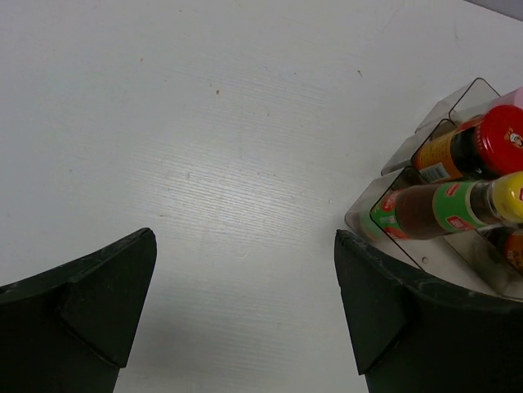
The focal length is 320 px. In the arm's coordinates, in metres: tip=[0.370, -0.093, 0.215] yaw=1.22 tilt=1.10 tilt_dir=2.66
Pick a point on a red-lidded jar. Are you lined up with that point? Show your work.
Red-lidded jar: pixel (484, 149)
Where the gripper would land, going straight down: (203, 251)
Gap right in the image ≈ 0.221 m
Gap up in the image ≈ 0.083 m
Image right, in the arm's axes = (cos(yaw), sin(yaw)) = (cos(1.22), sin(1.22)) = (0.344, 0.939)
Image up, in the arm's axes = (-sin(yaw), cos(yaw)) = (-0.939, 0.344)
Move = gap right × image right + gap up × image up = 0.221 × (0.344, 0.939) + 0.083 × (-0.939, 0.344) = (-0.002, 0.236) m
Target = tip + move = (0.370, -0.093) + (-0.002, 0.236) = (0.368, 0.143) m
Distance to move = √((-0.002)² + 0.236²) = 0.236 m
Lined up (within 0.02 m)? 0.236 ≥ 0.02, so no
